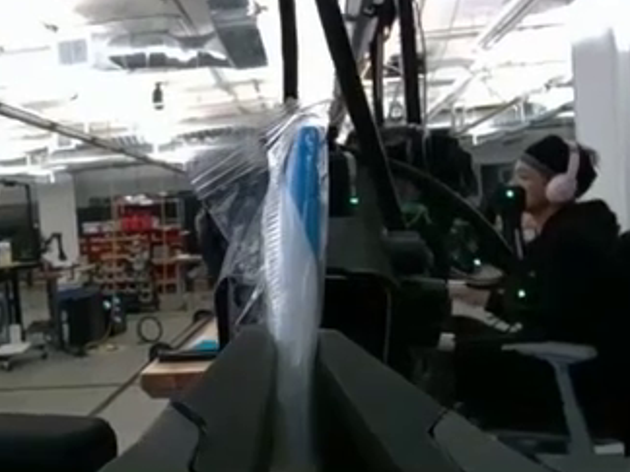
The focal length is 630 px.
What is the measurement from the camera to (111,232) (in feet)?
18.394

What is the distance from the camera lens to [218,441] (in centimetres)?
6.5

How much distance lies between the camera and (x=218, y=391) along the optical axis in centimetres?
7.8

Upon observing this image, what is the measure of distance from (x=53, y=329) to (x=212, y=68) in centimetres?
270.7

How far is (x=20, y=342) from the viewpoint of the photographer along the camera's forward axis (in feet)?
17.400

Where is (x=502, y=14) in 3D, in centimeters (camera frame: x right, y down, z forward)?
(133.9, -160.3, 481.7)

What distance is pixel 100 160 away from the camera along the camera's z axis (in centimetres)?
569.7

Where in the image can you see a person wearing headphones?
[562,274]

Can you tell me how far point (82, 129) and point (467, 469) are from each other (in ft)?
19.589

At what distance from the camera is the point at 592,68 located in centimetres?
462.1

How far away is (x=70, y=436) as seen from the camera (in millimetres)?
167

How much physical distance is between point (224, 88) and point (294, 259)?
18.475ft

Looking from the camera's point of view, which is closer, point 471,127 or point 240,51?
point 240,51

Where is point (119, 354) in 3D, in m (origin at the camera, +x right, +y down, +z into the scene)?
(-1.711, 1.038, 5.320)

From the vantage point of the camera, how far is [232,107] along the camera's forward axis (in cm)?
572.0

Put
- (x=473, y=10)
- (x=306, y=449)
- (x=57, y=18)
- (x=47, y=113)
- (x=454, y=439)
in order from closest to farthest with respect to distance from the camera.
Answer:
(x=454, y=439) < (x=306, y=449) < (x=57, y=18) < (x=473, y=10) < (x=47, y=113)

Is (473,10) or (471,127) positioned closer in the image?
(473,10)

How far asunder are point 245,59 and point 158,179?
1.549 meters
